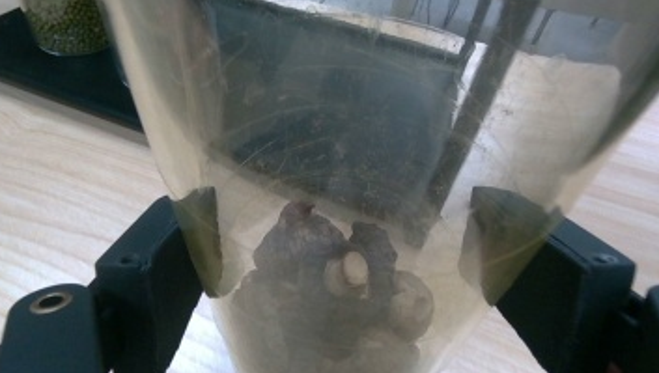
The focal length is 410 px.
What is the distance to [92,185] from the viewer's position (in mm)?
232

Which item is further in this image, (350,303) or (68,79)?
(68,79)

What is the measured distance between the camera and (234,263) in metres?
0.07

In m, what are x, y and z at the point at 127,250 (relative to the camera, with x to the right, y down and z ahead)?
(-0.035, 0.011, 0.068)

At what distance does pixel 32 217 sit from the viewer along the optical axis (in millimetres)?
212

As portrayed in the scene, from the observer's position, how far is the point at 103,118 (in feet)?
0.89

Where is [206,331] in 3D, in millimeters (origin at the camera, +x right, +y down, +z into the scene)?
(-56, 66, 182)

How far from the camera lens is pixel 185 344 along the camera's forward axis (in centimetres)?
17.7

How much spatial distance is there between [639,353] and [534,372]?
14.3 centimetres

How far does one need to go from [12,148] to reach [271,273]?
10.54 inches

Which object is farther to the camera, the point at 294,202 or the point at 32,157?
the point at 32,157

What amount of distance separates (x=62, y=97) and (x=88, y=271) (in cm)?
14.1

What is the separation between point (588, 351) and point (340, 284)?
4.7cm

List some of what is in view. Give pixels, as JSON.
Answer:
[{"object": "clear glass jar", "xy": [333, 194]}]

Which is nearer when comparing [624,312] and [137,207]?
[624,312]

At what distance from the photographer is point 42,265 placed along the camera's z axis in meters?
0.19

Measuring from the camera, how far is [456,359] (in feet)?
0.61

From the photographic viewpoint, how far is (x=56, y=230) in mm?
208
